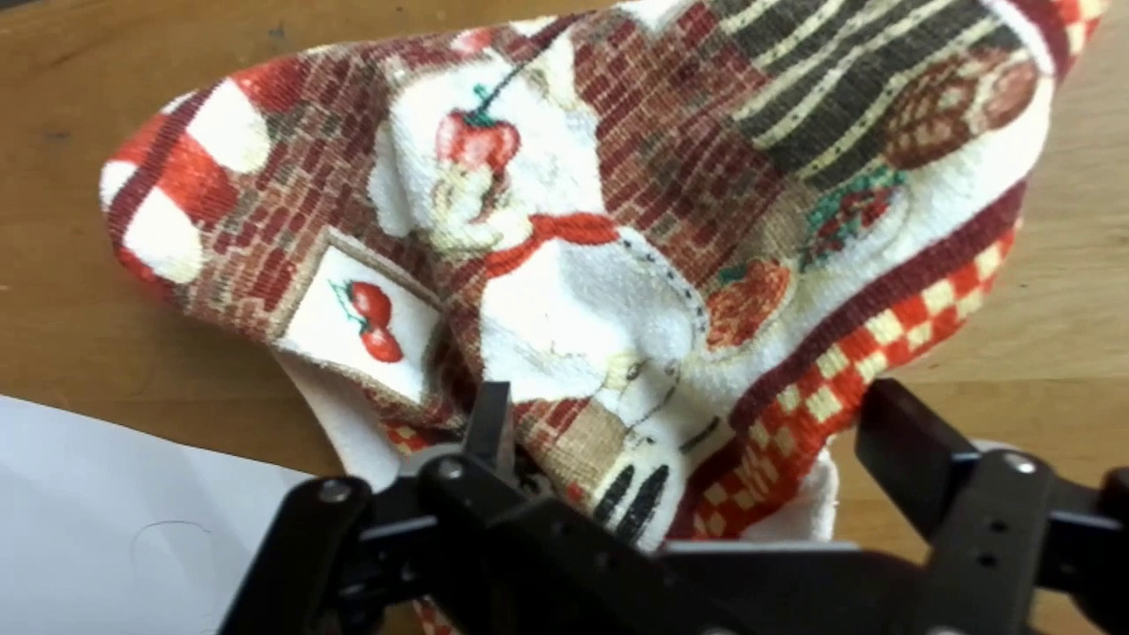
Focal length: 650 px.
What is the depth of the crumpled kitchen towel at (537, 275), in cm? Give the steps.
Physical size ≈ 24.2 cm
Edge pixels: (139, 275), (995, 275)
Size in pixels = 995 - 139 = 856 px
Distance from the camera = focal length * physical size / size in pixels = 650 * 24.2 / 856 = 18.4 cm
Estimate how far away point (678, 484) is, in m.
0.196
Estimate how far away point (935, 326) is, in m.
0.156
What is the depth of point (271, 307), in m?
0.206
